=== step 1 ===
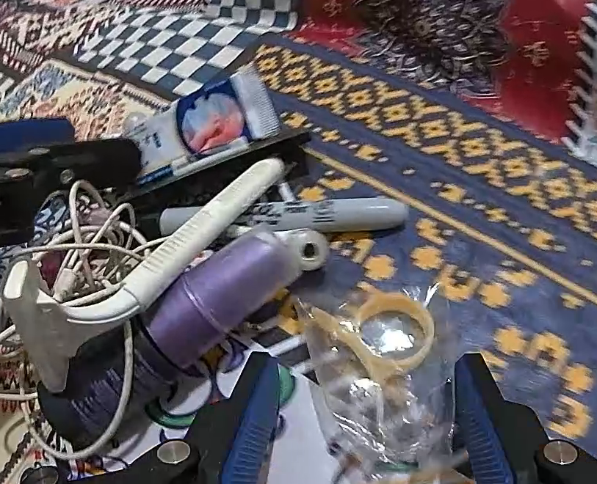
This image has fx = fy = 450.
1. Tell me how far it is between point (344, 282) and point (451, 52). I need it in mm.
181 millimeters
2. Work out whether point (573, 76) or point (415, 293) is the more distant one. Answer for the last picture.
Point (573, 76)
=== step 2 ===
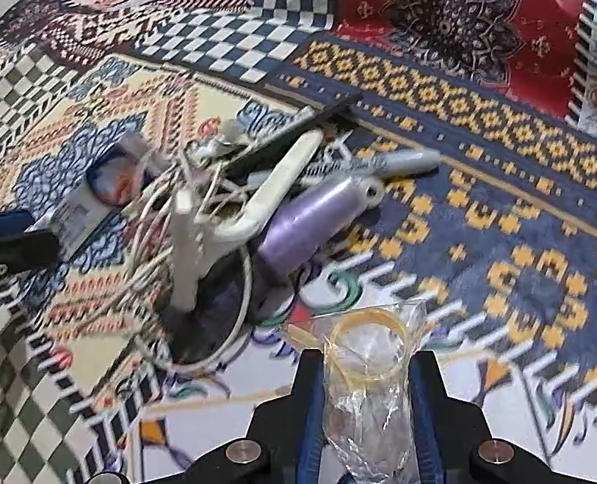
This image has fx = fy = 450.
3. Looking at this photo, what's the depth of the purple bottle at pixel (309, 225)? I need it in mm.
165 millimeters
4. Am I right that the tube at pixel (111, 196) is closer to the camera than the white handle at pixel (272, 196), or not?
No
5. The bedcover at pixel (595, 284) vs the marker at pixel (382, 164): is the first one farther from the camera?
No
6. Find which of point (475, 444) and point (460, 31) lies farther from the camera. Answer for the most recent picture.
Point (460, 31)
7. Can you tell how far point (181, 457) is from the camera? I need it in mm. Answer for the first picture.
74 millimeters
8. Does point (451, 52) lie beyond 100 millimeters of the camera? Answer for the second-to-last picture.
Yes
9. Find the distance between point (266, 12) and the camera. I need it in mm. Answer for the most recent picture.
391 millimeters
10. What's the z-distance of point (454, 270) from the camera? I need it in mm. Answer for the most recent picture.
165 millimeters
